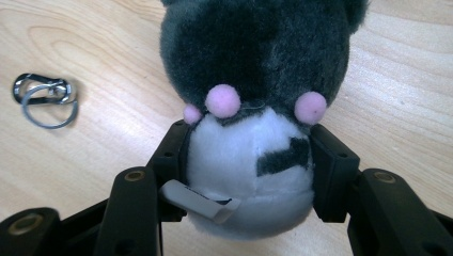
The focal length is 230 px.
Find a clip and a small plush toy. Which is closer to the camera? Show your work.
Clip: at (60, 96), depth ≈ 15.5 cm
Small plush toy: at (255, 53), depth ≈ 6.0 cm
Comparison: 6.0 < 15.5
Answer: small plush toy
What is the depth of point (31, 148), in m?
0.169
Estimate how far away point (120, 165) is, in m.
0.161
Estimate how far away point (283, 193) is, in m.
0.069
